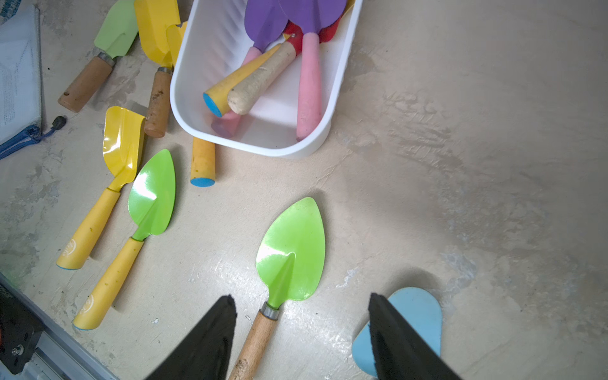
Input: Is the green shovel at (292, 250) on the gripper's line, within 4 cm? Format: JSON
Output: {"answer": false}
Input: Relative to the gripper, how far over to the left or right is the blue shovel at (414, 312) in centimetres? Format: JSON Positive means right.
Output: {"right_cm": 10.1}
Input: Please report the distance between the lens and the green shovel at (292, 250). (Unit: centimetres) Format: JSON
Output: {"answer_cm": 23.2}
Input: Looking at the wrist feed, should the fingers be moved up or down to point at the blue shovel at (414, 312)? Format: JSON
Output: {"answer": "down"}
